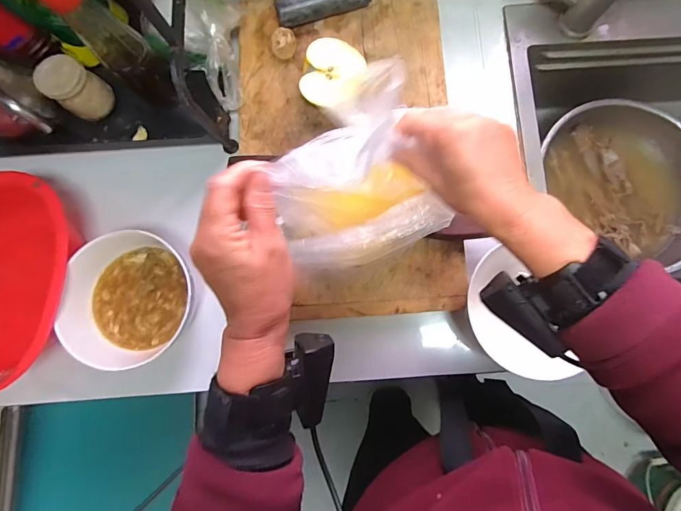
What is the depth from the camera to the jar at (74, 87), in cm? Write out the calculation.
Opposite edges: (39, 63), (109, 114)
True size parallel to the image plane ≈ 10.9 cm
Size in pixels = sqrt((109 - 39)^2 + (114 - 63)^2) = 87 px
Focal length ≈ 390 px
Distance from the camera = focal length * true size / size in pixels = 390 * 10.9 / 87 = 48.9 cm
